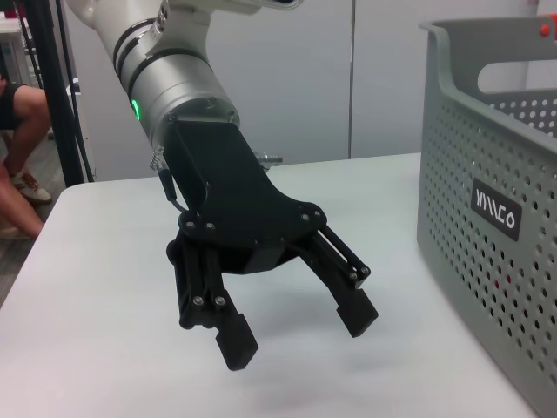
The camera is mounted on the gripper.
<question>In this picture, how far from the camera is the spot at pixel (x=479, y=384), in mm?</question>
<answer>332 mm</answer>
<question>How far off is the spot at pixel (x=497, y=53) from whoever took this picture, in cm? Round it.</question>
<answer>46 cm</answer>
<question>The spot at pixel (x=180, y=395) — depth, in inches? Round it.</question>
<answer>13 in</answer>
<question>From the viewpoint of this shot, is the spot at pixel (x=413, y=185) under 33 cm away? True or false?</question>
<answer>False</answer>
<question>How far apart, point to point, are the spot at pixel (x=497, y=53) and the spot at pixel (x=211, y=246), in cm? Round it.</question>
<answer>33 cm</answer>
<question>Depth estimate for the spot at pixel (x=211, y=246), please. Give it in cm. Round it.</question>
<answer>27 cm</answer>
